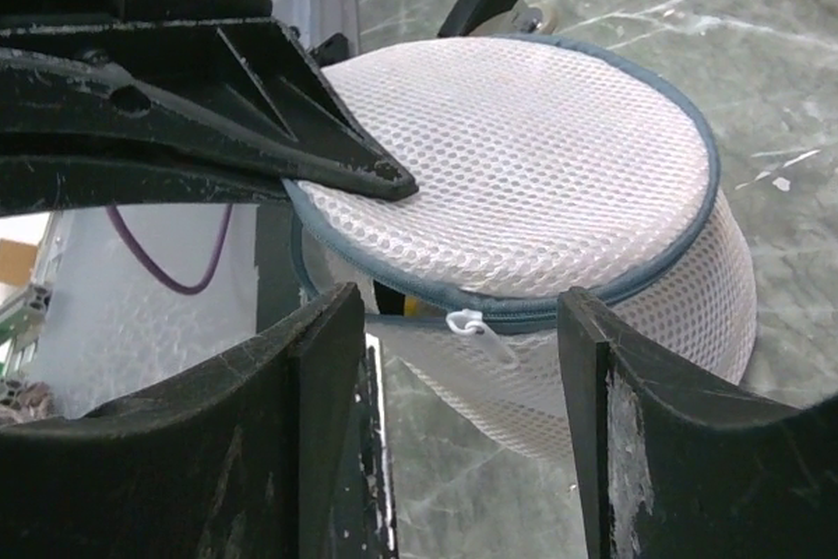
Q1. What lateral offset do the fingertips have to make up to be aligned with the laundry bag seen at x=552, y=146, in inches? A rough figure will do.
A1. 1 in to the right

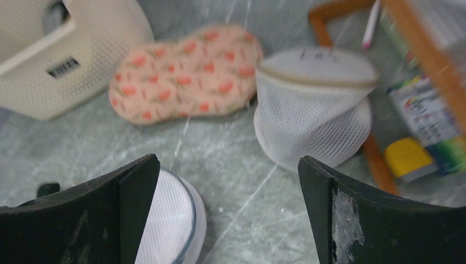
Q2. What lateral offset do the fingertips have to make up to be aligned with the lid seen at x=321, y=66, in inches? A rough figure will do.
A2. 4 in to the right

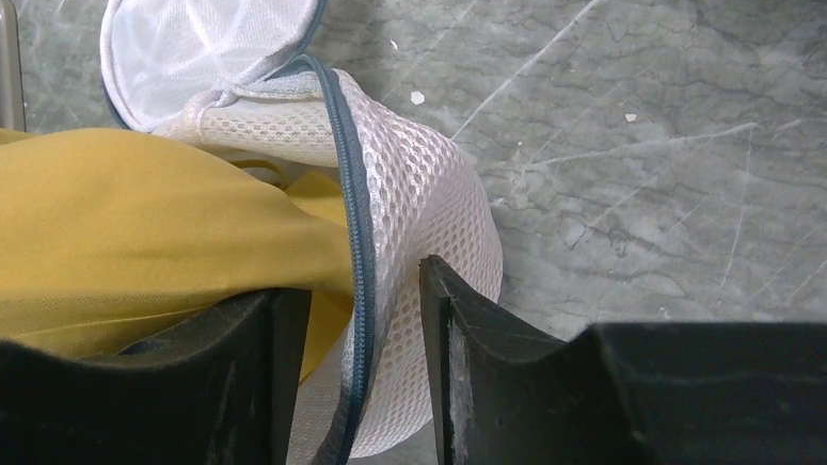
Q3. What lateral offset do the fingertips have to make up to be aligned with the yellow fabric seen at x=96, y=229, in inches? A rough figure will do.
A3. 2 in to the left

